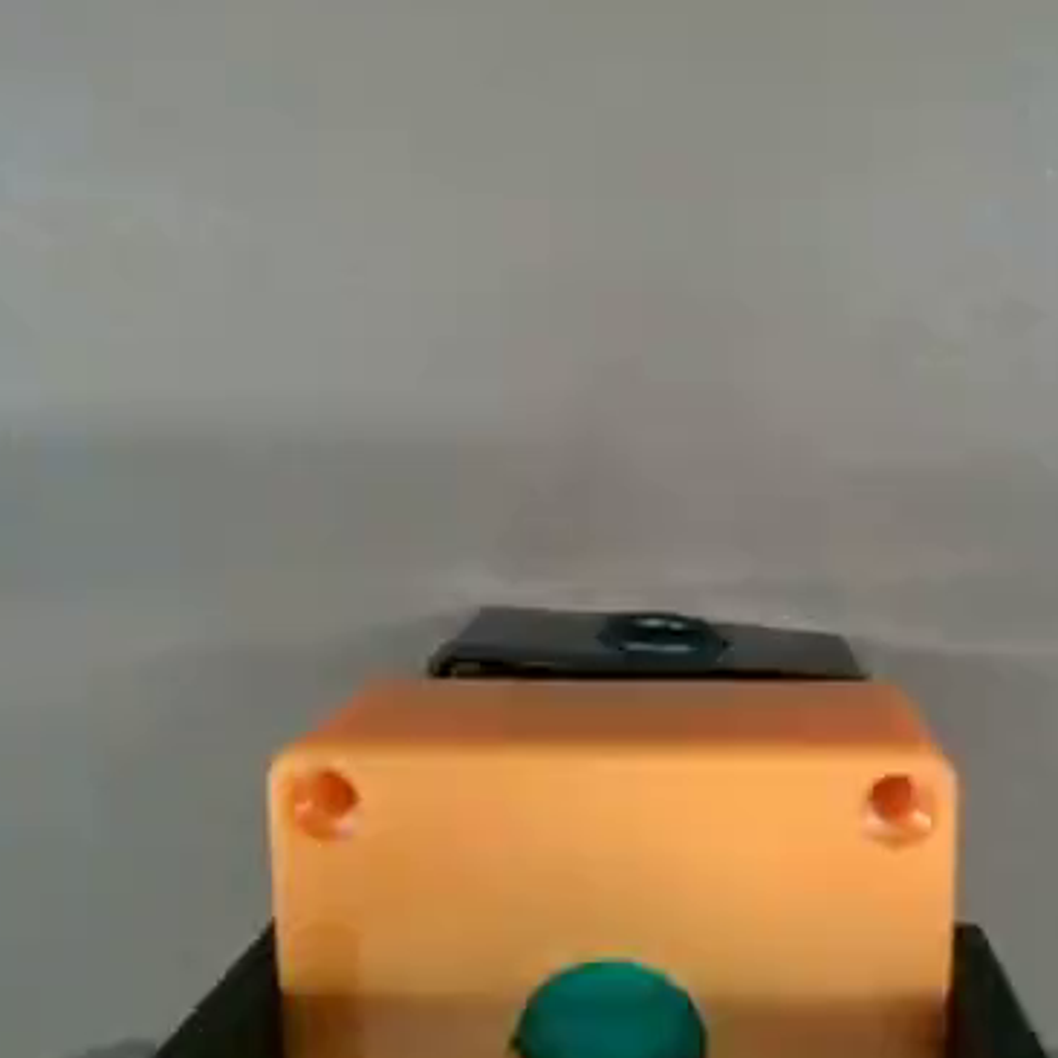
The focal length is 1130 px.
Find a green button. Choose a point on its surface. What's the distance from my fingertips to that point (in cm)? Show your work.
Where the fingertips would meet: at (633, 949), depth ≈ 15.6 cm
Green button: at (608, 1042), depth ≈ 12.6 cm
Ahead = object depth - fingertip depth = 12.6 - 15.6 = -3.0 cm
Right of the fingertips ≈ -0.1 cm
Down from the fingertips ≈ 0.1 cm
Total distance = √(ahead² + right² + down²) = √((-3.0)² + (-0.1)² + 0.1²) = 3.0 cm
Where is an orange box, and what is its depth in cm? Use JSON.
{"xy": [461, 888], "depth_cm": 12.4}
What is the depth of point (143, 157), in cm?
18.6
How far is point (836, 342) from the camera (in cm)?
19.2
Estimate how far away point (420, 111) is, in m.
0.18
